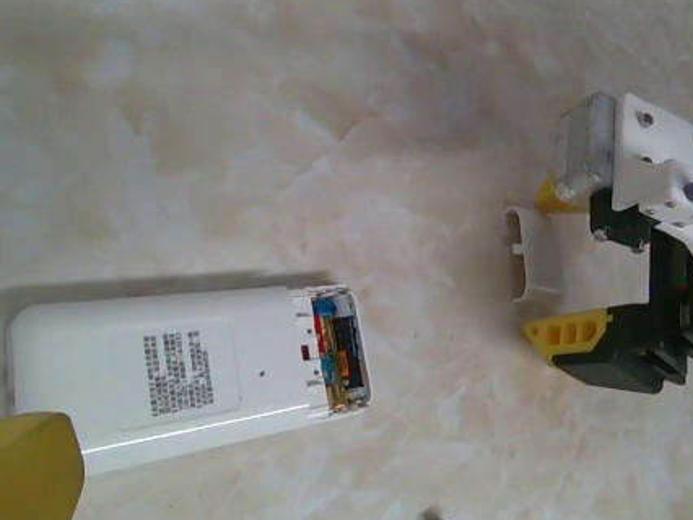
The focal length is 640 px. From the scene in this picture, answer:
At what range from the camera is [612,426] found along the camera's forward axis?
0.352 m

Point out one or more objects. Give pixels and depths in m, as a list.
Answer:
- white remote (184,374): 0.219 m

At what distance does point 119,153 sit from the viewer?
0.246m

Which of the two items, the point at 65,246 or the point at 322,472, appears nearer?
the point at 65,246

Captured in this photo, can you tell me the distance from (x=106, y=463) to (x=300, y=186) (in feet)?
0.447

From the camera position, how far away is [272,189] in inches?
10.95

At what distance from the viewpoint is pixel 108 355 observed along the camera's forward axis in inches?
8.21

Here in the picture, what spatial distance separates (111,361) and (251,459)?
2.58 inches

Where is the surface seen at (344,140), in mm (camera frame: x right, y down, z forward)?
(-1, -58, 307)

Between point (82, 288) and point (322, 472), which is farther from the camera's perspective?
point (322, 472)

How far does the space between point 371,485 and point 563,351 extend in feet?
0.361

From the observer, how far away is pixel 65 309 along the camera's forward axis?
20.9 cm

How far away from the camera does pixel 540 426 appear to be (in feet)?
1.060

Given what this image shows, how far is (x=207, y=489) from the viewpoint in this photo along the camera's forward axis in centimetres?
23.0

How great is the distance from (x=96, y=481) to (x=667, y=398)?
1.074 ft

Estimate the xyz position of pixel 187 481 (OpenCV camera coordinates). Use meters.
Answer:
(-0.054, 0.075, 0.228)

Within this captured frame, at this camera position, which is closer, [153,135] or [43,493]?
[43,493]

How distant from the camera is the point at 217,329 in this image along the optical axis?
229mm
